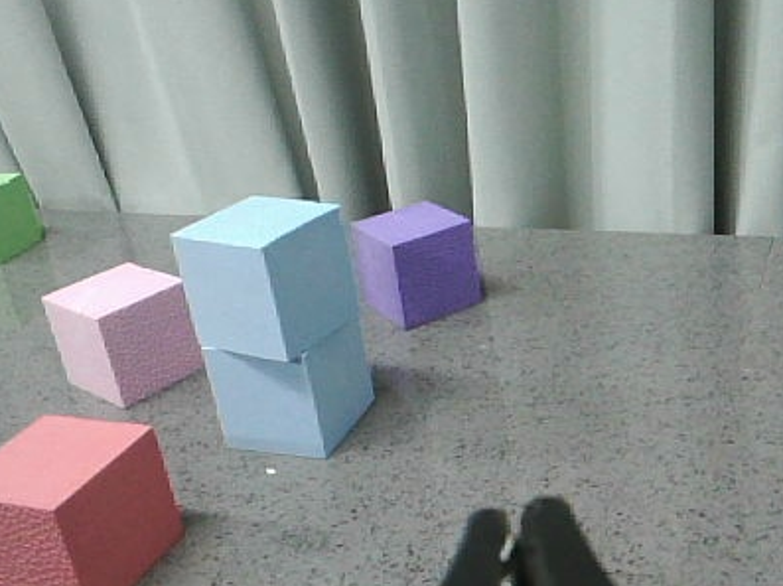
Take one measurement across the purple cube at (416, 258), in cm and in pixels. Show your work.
Physical size ≈ 7.8 cm
Edge pixels: (402, 209), (435, 319)
Apparent size = √((435 - 402)² + (319 - 209)²) = 115 px
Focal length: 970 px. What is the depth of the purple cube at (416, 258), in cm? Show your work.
Depth = focal length × physical size / apparent size = 970 × 7.8 / 115 = 65.8 cm
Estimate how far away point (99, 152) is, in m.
0.911
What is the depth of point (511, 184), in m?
0.780
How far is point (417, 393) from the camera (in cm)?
55.8
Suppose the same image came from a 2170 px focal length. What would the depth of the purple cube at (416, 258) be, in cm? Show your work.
Depth = focal length × physical size / apparent size = 2170 × 7.8 / 115 = 147.2 cm
